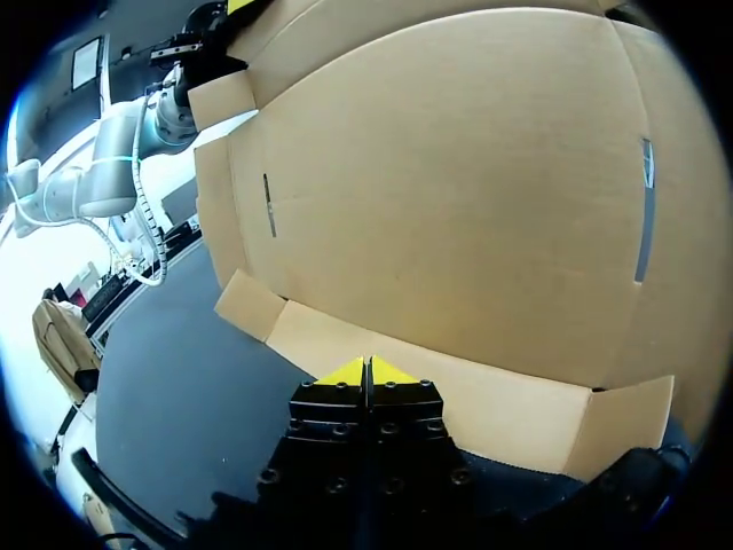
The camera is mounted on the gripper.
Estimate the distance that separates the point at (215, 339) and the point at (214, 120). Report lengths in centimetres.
approx 17.0 centimetres
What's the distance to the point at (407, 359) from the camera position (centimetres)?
The camera is 11.8 centimetres from the point at (407, 359).
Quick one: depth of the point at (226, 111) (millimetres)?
Roughly 112 millimetres from the viewpoint.
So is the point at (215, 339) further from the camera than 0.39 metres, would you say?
Nope.
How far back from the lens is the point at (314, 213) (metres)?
The depth is 0.126 metres.
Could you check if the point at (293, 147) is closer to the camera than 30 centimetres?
Yep.
